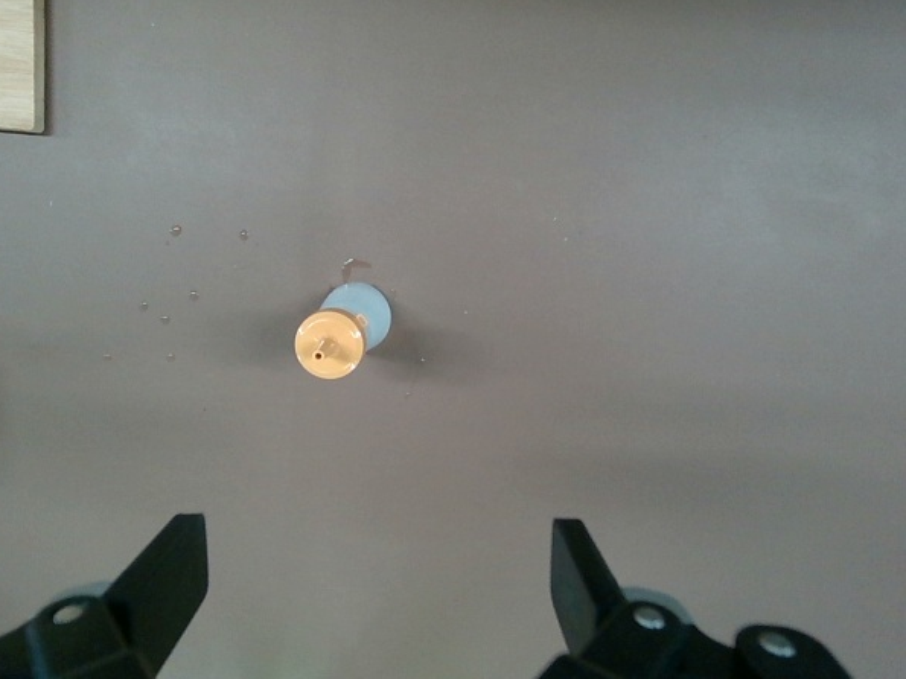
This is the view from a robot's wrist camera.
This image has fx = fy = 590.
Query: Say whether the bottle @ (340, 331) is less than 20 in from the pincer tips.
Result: Yes.
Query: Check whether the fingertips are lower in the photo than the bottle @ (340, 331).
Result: Yes.
